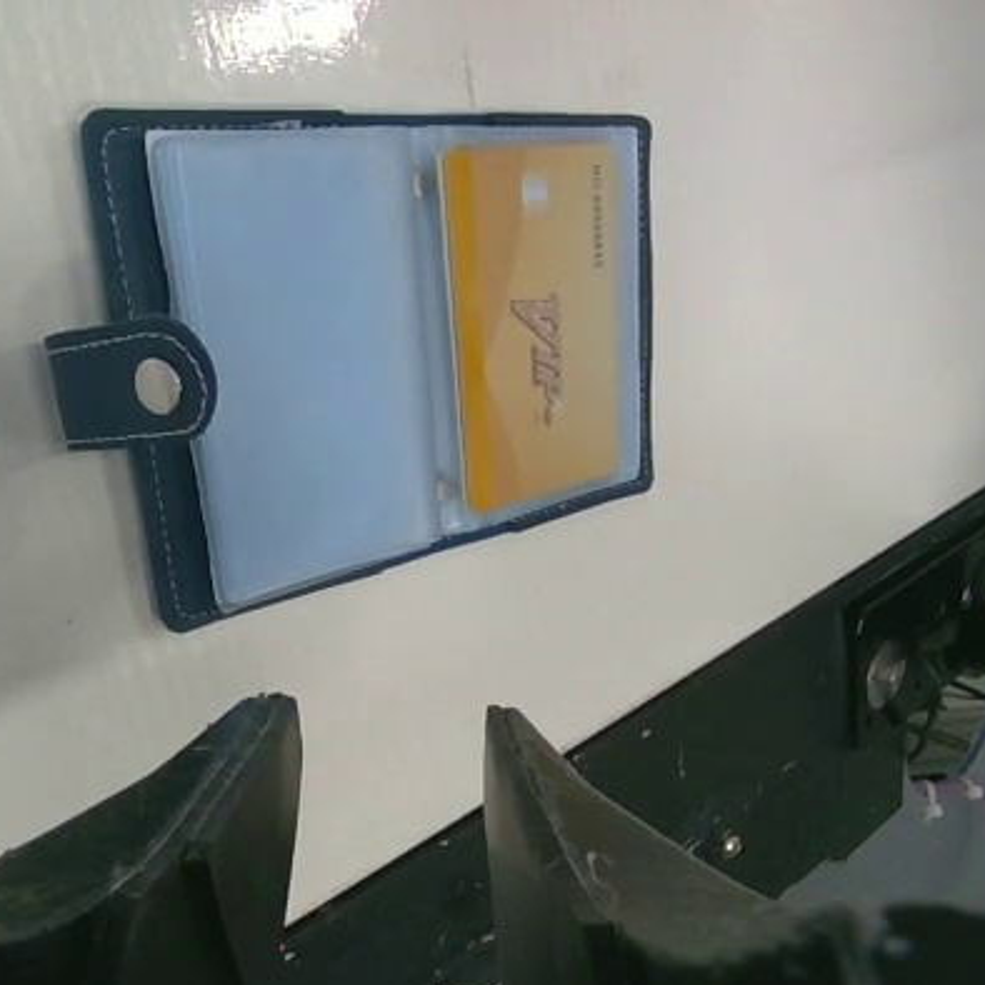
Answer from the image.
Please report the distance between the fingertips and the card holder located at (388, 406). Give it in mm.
about 101mm
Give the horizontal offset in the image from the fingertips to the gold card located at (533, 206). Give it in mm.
right by 31mm
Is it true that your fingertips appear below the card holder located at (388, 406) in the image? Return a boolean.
true
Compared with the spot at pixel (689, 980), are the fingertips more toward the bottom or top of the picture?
top
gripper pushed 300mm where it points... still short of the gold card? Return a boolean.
false
